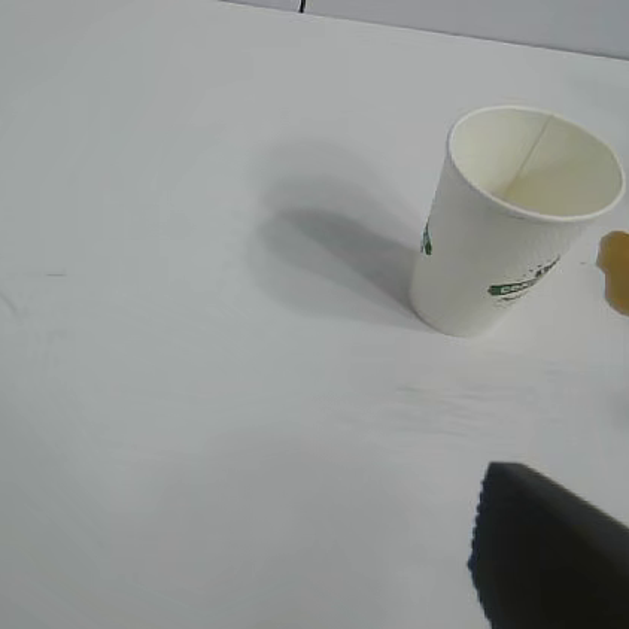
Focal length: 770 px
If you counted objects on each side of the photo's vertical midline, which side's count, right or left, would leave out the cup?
Left.

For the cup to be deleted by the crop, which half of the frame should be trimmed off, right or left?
Right.

